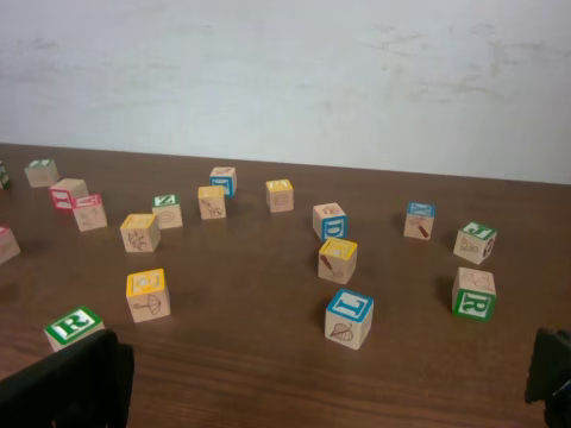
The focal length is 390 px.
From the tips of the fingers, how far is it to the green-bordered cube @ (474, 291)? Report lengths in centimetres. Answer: About 28 centimetres straight-line.
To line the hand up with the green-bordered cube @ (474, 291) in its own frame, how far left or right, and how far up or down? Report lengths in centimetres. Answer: The gripper should go 14 centimetres right and 13 centimetres down.
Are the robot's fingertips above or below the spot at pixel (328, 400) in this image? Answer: In the image, the robot's fingertips are above the spot at pixel (328, 400).
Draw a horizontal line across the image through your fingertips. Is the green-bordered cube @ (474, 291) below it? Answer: No.
